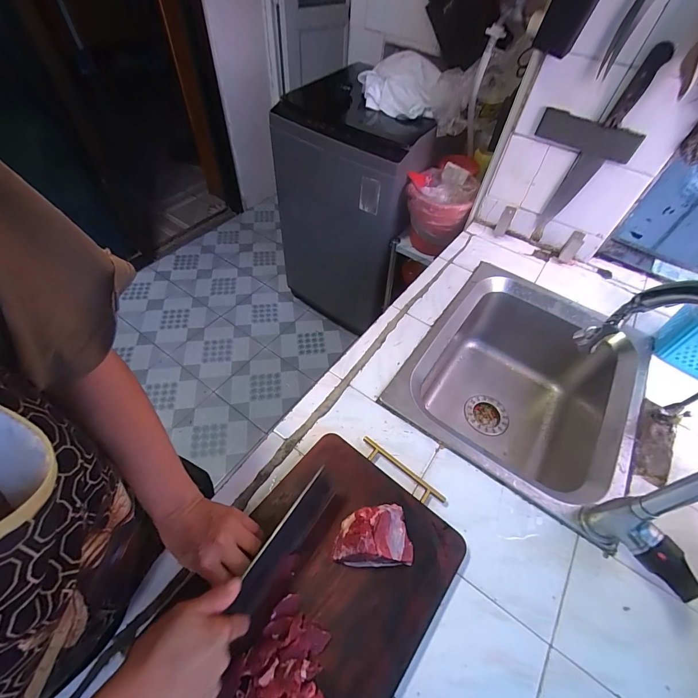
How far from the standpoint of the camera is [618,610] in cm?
43.9

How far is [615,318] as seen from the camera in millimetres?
405

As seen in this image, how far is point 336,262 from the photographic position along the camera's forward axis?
1408mm

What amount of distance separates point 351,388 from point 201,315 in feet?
3.991

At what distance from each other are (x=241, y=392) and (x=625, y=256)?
4.358 feet

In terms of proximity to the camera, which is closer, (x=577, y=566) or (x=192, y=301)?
(x=577, y=566)

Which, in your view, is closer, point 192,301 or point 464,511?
point 464,511

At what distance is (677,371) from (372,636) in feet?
2.433

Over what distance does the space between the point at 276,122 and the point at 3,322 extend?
1.080 meters

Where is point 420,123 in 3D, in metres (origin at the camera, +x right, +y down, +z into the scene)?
(0.210, -0.661, 0.986)

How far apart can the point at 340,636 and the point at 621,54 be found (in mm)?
1028

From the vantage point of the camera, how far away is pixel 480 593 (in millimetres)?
442

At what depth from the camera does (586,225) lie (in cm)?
81.1

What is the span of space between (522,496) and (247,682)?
1.391ft

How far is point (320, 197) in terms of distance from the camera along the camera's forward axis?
1.219 metres

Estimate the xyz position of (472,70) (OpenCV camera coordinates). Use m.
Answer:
(0.309, -0.697, 0.841)

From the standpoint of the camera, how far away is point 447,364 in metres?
0.902

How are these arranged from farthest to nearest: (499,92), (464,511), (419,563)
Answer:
1. (499,92)
2. (464,511)
3. (419,563)

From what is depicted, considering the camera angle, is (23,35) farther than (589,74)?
Yes

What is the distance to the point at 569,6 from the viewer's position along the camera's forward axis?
0.588 metres

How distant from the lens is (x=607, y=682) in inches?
15.60

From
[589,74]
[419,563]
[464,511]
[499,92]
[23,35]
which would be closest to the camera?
[419,563]

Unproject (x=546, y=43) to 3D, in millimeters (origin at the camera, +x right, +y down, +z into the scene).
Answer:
(382, -591, 650)
